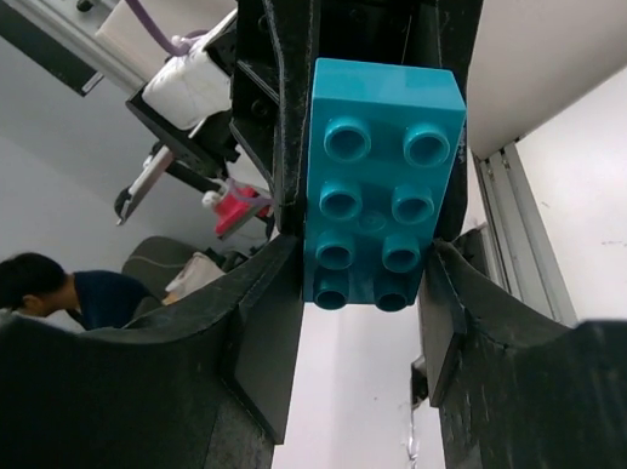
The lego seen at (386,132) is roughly 3.1 cm across.
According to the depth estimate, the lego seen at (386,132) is 9.7 cm from the camera.
